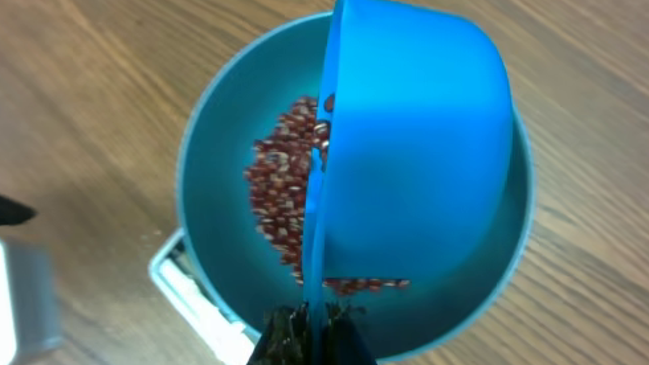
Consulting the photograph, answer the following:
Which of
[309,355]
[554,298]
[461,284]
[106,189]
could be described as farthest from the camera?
[106,189]

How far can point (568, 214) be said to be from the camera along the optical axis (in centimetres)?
28.2

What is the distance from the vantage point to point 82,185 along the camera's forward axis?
332mm

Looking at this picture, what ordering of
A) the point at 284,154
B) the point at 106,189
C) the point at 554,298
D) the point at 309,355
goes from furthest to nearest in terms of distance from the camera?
the point at 106,189 → the point at 554,298 → the point at 284,154 → the point at 309,355

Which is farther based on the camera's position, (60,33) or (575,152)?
(60,33)

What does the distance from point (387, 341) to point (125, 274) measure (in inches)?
8.35

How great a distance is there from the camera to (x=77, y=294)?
324 millimetres

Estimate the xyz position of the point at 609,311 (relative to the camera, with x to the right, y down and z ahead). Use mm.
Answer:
(182, 82, 273)

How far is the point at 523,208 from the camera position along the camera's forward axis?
189mm

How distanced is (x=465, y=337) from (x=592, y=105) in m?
0.18

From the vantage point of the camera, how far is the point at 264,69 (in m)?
0.23

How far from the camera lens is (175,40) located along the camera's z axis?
333mm

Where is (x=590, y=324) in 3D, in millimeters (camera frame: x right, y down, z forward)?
(169, 91, 274)

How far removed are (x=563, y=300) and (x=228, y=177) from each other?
226 millimetres

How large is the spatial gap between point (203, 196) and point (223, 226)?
22 millimetres

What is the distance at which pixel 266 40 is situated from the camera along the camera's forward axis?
0.21 meters

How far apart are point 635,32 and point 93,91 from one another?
399 mm

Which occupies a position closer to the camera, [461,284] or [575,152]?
[461,284]

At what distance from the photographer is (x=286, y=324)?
81mm

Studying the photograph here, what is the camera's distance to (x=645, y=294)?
0.888ft

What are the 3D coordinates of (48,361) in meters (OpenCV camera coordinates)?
(-0.207, 0.134, 0.321)

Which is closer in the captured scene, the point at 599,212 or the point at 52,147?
the point at 599,212

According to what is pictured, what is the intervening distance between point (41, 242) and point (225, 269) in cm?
19.9
